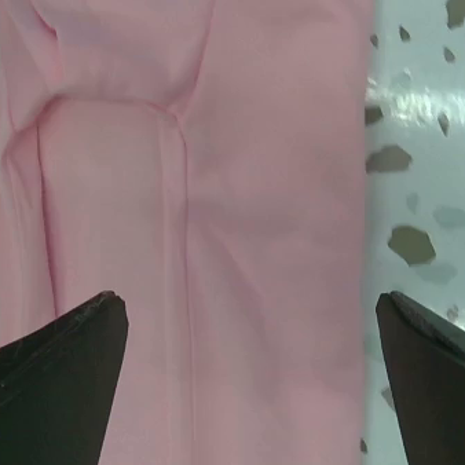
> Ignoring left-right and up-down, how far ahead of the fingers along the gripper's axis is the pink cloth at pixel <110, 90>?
12.6 cm
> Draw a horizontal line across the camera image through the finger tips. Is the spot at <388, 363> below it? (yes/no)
Yes
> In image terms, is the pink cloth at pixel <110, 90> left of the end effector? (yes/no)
Yes
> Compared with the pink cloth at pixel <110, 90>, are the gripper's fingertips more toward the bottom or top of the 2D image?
Bottom
